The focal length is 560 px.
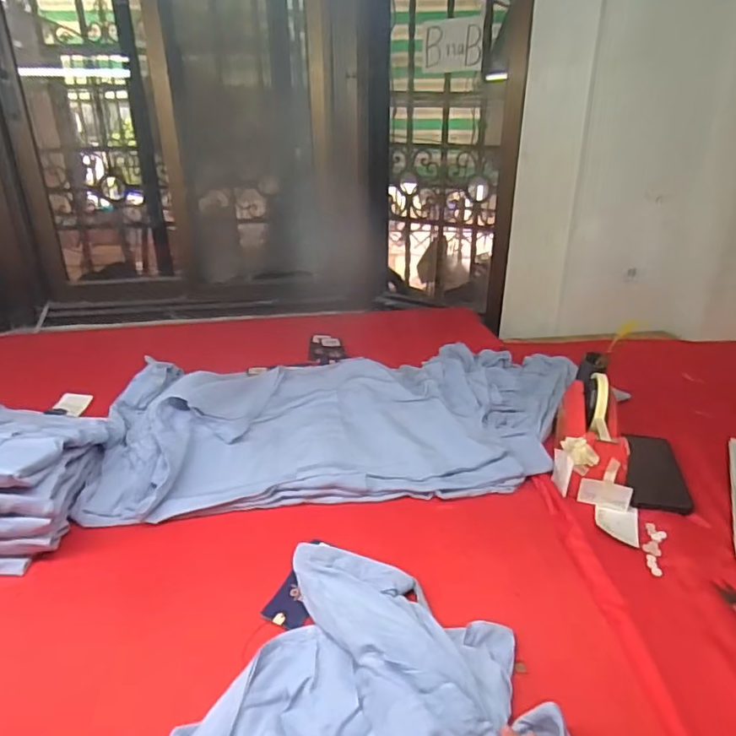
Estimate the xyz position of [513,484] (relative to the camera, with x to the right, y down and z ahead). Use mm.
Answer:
(202, 161, 775)

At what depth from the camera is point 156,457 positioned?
75.4 centimetres

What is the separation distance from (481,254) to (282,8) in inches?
32.36

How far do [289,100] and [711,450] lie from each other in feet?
4.440

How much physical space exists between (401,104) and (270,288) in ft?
2.148

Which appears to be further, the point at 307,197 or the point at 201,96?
the point at 307,197

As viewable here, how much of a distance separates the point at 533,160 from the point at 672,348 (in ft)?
1.634

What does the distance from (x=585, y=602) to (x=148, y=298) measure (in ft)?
4.558

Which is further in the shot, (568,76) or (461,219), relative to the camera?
(461,219)

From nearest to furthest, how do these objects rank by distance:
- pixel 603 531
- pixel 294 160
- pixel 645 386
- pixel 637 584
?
pixel 637 584, pixel 603 531, pixel 645 386, pixel 294 160

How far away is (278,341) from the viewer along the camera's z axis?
3.980ft

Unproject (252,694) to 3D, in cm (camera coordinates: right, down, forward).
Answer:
(-10.2, 29.0, 49.7)

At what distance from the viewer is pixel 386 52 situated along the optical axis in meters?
1.397

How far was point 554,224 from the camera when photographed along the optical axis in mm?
1189

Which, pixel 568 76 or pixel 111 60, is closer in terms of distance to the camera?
pixel 568 76

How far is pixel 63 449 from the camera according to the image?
671 mm

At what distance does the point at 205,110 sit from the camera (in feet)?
4.718

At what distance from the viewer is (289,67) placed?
1508 mm

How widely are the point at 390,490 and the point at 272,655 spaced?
258 millimetres

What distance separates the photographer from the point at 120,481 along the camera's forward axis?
0.746 metres

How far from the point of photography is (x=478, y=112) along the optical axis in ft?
4.850

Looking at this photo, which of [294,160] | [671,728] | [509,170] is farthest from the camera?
[294,160]

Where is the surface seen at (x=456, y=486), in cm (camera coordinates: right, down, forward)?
(12.1, 16.3, 76.6)
